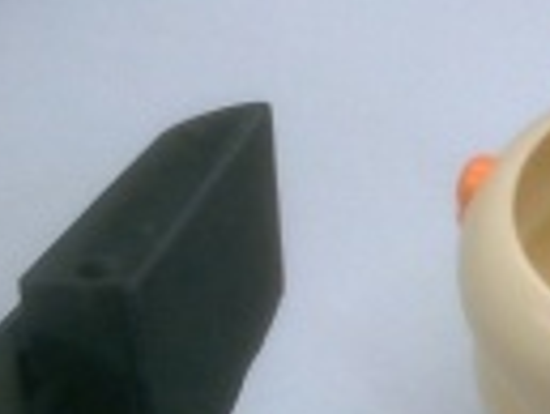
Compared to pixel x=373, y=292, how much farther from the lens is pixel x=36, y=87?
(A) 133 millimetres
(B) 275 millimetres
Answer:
(A)
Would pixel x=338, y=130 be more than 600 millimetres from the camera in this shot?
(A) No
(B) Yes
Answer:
(A)
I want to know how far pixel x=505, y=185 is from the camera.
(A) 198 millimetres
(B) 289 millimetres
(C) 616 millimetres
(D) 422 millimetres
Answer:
(A)
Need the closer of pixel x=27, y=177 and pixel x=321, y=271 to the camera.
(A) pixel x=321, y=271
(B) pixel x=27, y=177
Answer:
(A)
